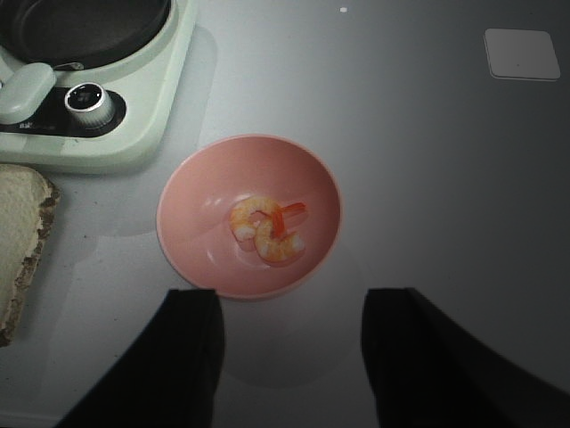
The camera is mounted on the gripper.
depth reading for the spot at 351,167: 40.4 cm
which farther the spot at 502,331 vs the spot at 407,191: the spot at 407,191
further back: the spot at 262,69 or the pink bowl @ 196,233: the spot at 262,69
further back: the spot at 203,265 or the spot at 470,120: the spot at 470,120
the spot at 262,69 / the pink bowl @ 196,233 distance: 20.7 cm
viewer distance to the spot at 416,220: 37.5 cm
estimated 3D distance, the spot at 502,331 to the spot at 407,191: 13.4 cm
